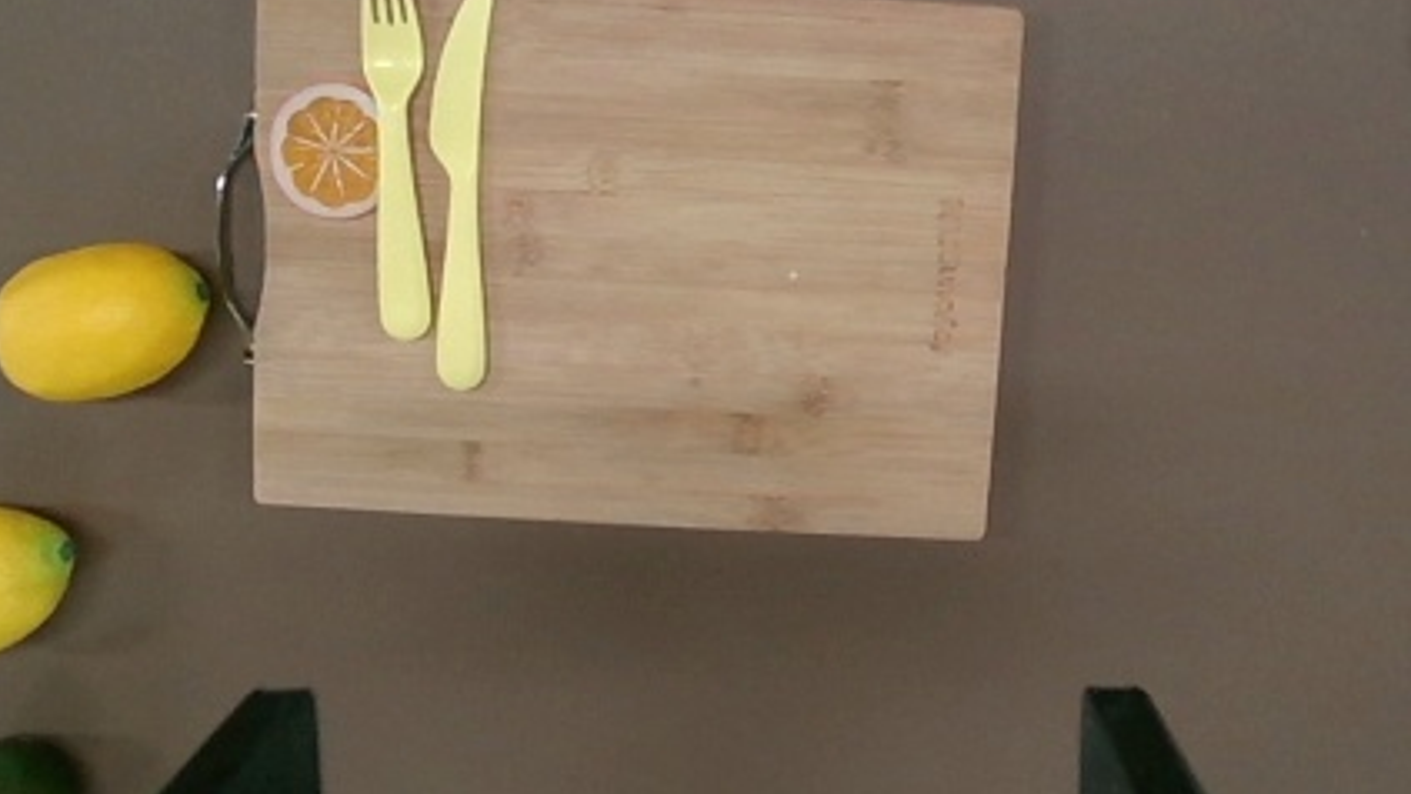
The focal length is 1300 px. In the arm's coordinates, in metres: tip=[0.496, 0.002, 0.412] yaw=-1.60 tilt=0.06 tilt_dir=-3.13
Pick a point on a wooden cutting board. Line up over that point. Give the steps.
Wooden cutting board: pixel (748, 188)
Spot straight below the gripper: (759, 235)
Error right in the image ≈ -0.004 m
Error up in the image ≈ 0.021 m
Image right, in the arm's axes = (cos(yaw), sin(yaw)) = (cos(-1.60), sin(-1.60)) = (-0.029, -1.000)
Image up, in the arm's axes = (-sin(yaw), cos(yaw)) = (1.000, -0.029)
Move = error right · image right + error up · image up = -0.004 · (-0.029, -1.000) + 0.021 · (1.000, -0.029) = (0.021, 0.003) m
Target = tip + move = (0.496, 0.002) + (0.021, 0.003) = (0.517, 0.005) m
Distance to move = √(0.021² + 0.003²) = 0.021 m
Lined up to begin with (within 0.02 m)? 0.021 ≥ 0.02, so no
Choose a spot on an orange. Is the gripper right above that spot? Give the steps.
Orange: pixel (325, 138)
Spot straight below the gripper: (759, 235)
Error right in the image ≈ -0.185 m
Error up in the image ≈ 0.048 m
Image right, in the arm's axes = (cos(yaw), sin(yaw)) = (cos(-1.60), sin(-1.60)) = (-0.029, -1.000)
Image up, in the arm's axes = (-sin(yaw), cos(yaw)) = (1.000, -0.029)
Move = error right · image right + error up · image up = -0.185 · (-0.029, -1.000) + 0.048 · (1.000, -0.029) = (0.053, 0.184) m
Target = tip + move = (0.496, 0.002) + (0.053, 0.184) = (0.549, 0.186) m
Distance to move = √(0.053² + 0.184²) = 0.191 m
Lined up (within 0.02 m)? 0.191 ≥ 0.02, so no
